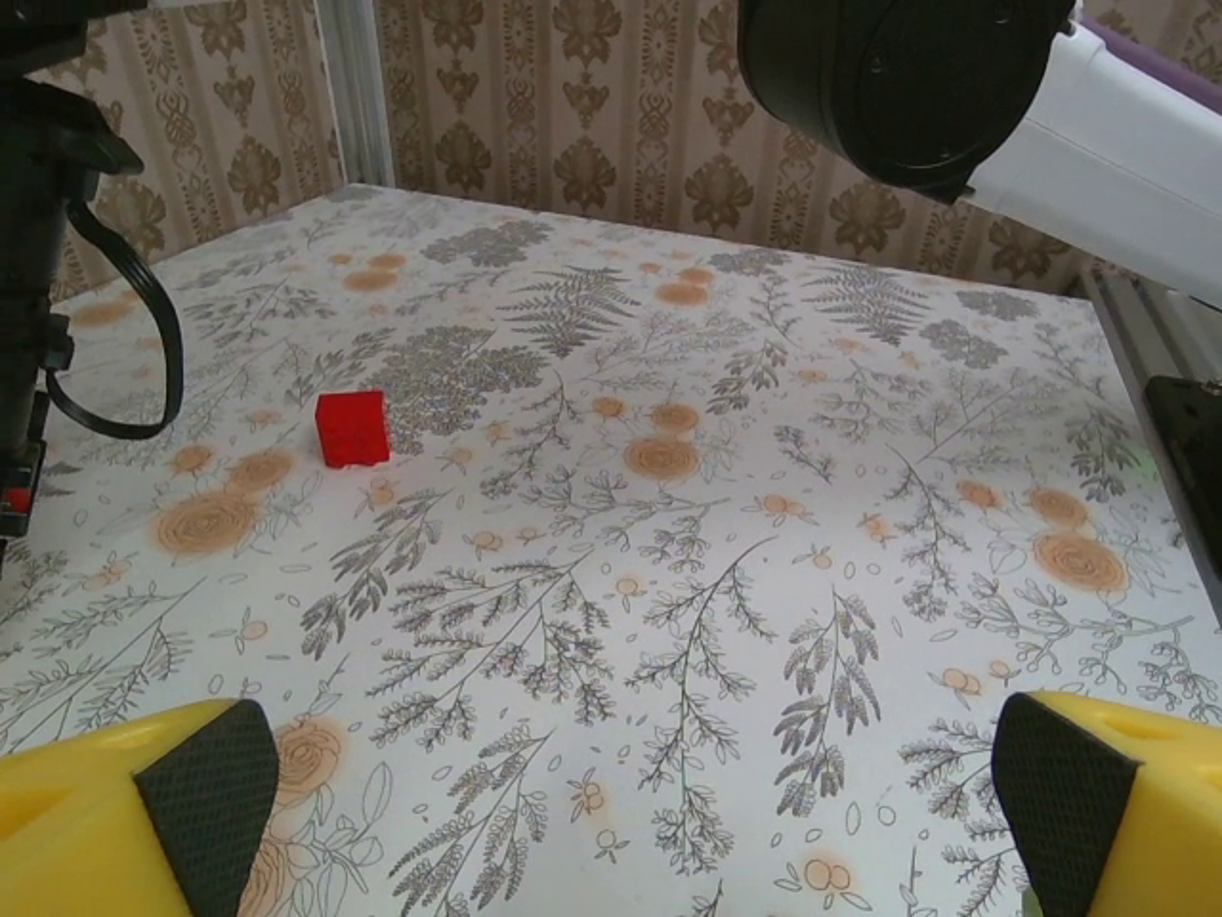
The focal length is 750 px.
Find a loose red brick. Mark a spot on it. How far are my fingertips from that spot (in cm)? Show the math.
Where the fingertips would meet: pixel (631, 732), depth ≈ 9.4 cm
Loose red brick: pixel (354, 426), depth ≈ 36.4 cm
Ahead = object depth − fingertip depth = 36.4 − 9.4 = 27.0 cm
Right of the fingertips ≈ -13.1 cm
Down from the fingertips ≈ -5.0 cm
Distance = √(ahead² + right² + down²) = √(27.0² + (-13.1)² + (-5.0)²) = 30.4 cm
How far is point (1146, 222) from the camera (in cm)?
27.1
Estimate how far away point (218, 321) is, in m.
0.503
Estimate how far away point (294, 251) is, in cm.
61.4
